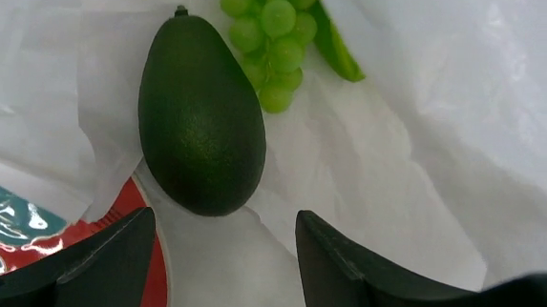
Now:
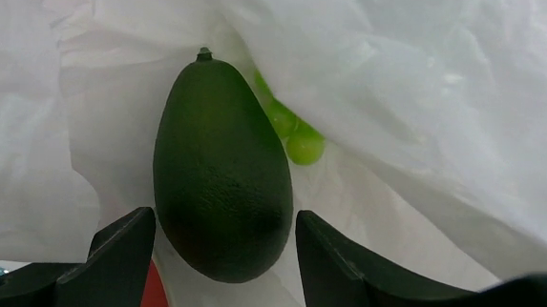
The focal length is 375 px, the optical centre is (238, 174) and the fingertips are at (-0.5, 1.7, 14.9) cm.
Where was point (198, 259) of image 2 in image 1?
[182, 197]
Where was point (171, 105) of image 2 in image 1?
[153, 57]
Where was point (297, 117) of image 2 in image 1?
[268, 70]
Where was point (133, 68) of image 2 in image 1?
[115, 17]
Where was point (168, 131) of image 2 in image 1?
[151, 83]
